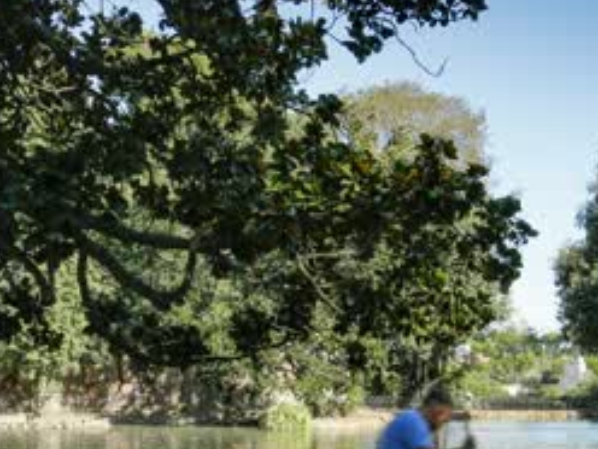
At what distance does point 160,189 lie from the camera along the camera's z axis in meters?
10.5

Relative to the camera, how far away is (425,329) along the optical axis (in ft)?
34.2

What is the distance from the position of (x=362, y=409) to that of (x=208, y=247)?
201ft

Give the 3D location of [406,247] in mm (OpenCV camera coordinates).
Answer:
(852, 182, 9750)

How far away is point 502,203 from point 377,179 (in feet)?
3.17

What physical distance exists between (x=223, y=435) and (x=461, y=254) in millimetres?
43164

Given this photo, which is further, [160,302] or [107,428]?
[107,428]

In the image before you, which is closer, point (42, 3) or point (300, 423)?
point (42, 3)

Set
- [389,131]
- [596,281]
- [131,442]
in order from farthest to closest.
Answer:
[389,131] > [596,281] > [131,442]

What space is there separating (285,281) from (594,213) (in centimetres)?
5158

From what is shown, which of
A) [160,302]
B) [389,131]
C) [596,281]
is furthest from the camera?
[389,131]

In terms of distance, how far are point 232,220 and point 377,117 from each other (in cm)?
5732

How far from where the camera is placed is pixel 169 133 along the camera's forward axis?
37.3 ft

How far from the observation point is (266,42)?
989 centimetres

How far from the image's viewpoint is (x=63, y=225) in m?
8.02

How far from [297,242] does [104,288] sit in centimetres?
4240

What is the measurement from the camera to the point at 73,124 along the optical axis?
13.0 m

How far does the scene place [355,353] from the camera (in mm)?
10407

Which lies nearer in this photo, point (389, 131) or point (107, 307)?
point (107, 307)

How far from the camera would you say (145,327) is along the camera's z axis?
10.9 meters

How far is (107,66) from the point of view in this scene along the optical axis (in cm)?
1034

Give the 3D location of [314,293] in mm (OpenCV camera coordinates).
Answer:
(129, 558, 10007)

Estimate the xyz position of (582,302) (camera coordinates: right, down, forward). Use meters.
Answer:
(13.13, 3.61, 56.20)
